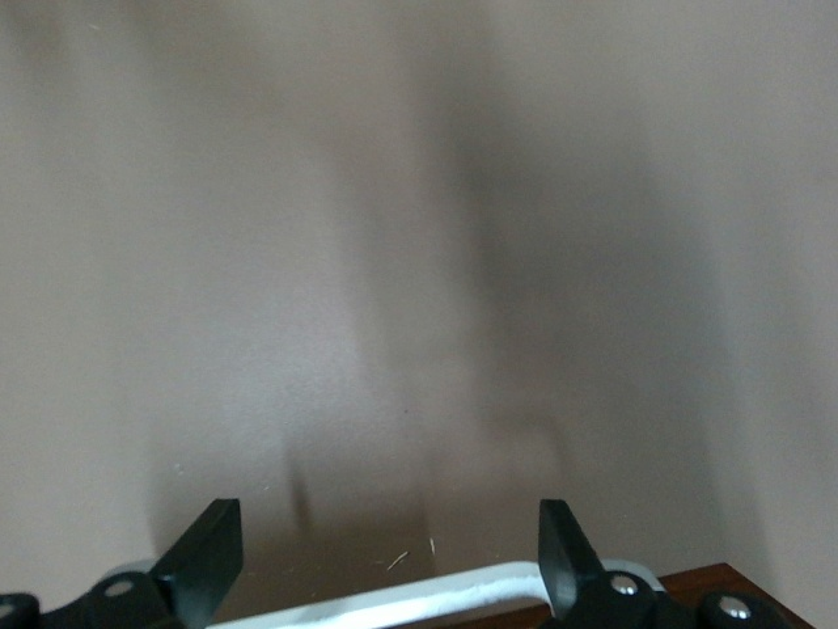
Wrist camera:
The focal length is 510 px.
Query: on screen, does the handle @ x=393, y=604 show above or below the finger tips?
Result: below
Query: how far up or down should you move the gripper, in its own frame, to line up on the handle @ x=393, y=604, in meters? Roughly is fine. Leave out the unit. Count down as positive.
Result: 0.04
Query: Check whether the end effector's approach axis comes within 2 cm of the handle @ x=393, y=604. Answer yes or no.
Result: no
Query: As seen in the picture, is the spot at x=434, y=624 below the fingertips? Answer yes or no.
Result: yes
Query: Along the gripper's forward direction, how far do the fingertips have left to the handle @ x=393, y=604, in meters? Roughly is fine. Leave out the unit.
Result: 0.01
